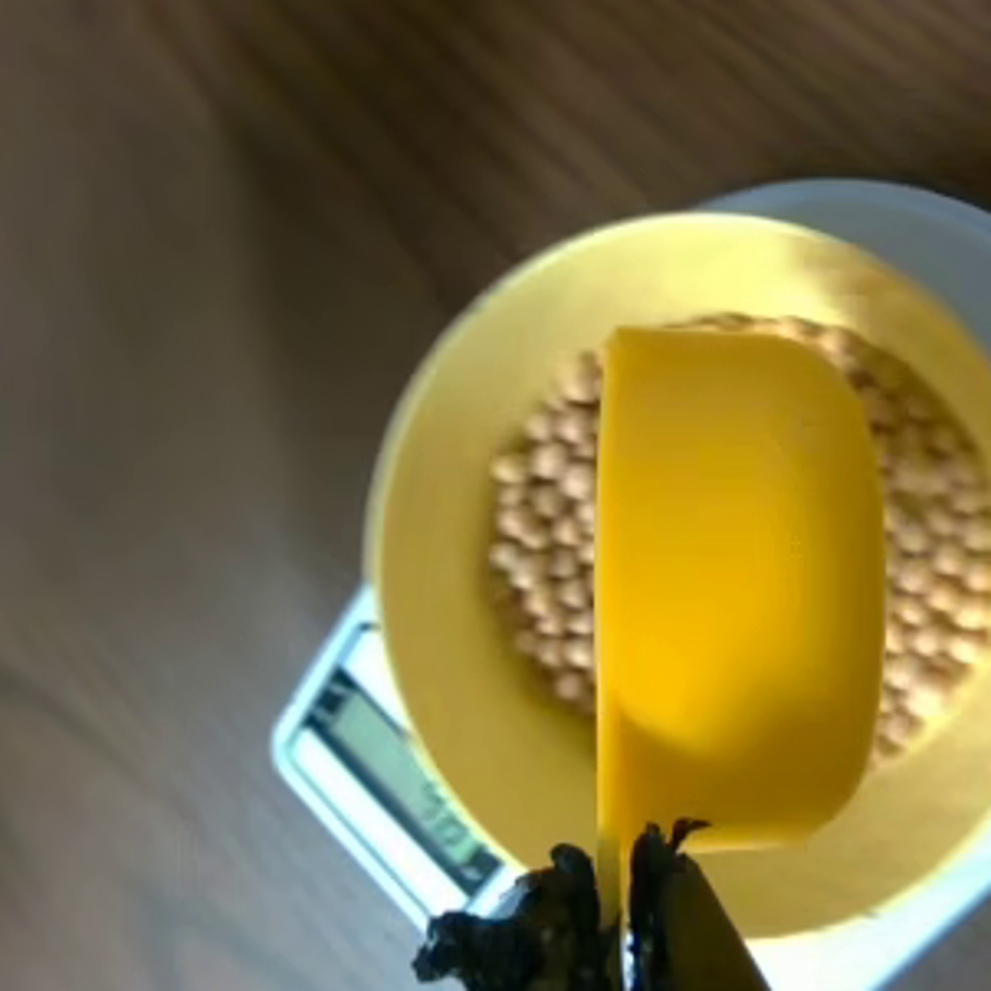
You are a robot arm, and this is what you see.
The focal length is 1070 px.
Pick the nearer of the bright yellow scoop and the pale-yellow bowl. Reply in plain English.
Looking at the bright yellow scoop and the pale-yellow bowl, what sits nearer the lens is the bright yellow scoop.

What is the length of the bright yellow scoop at its widest or tallest, whichever is longer? Reply in plain English.
Measured along its longest side, the bright yellow scoop is about 0.059 m.

is the bright yellow scoop thinner than 0.08 m across
Yes.

How long would a straight line from the bright yellow scoop located at 743,536 to the pale-yellow bowl located at 664,270 be? Reply in plain English.
The real-world distance between the bright yellow scoop located at 743,536 and the pale-yellow bowl located at 664,270 is approximately 0.081 m.

